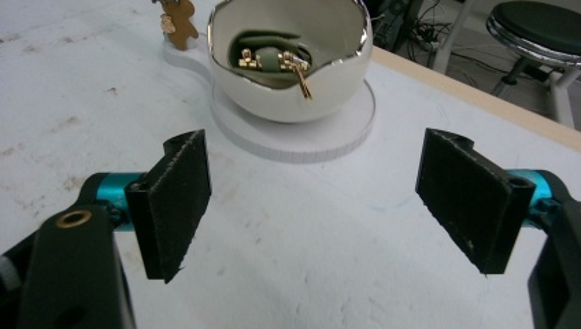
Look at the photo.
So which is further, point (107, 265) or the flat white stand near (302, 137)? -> flat white stand near (302, 137)
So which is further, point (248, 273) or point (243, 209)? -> point (243, 209)
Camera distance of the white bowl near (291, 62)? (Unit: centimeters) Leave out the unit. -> 21.3
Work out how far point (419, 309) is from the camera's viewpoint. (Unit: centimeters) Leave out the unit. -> 19.0
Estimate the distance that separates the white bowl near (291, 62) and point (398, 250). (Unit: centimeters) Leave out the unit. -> 15.6
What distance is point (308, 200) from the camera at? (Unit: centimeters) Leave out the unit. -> 23.4
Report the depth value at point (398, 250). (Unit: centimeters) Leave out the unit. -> 21.5
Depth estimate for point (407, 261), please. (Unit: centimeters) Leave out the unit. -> 21.0
